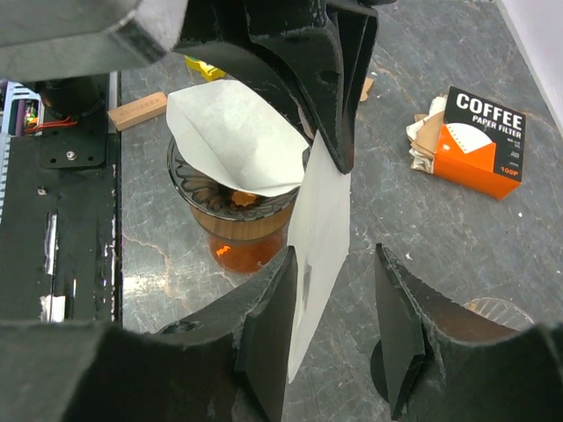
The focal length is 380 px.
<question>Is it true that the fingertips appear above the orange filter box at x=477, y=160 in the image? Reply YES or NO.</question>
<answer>NO.</answer>
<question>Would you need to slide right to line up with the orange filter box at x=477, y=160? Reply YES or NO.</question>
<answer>YES.</answer>
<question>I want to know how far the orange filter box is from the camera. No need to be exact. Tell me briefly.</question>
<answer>The depth is 21 inches.</answer>
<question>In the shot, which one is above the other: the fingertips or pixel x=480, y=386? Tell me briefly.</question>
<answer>In the shot, the fingertips are above pixel x=480, y=386.</answer>
